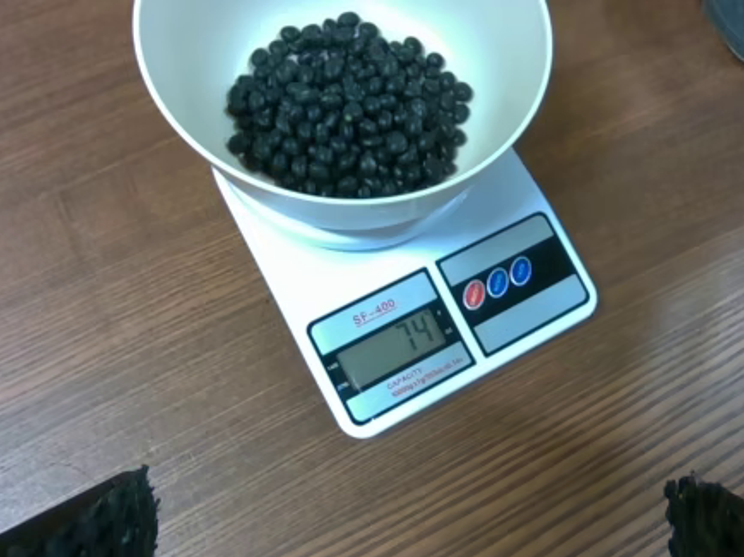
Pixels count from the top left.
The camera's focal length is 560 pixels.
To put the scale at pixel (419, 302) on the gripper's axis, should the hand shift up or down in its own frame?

down

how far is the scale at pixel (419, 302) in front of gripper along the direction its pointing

183 mm

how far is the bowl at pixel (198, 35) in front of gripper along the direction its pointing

209 mm

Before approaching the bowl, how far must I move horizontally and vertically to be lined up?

104 mm to the left and 74 mm up

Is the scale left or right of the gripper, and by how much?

4 mm to the left

